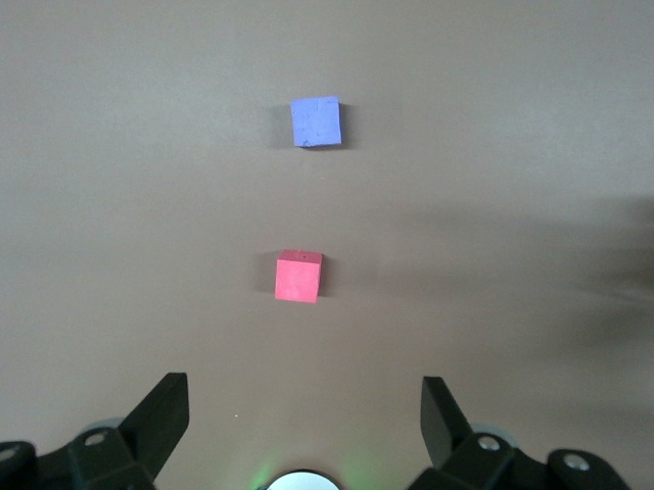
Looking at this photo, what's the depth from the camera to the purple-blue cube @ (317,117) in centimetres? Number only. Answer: 51.1
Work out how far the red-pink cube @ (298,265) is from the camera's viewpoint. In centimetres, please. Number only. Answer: 55.6
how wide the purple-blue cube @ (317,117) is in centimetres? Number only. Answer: 6.0
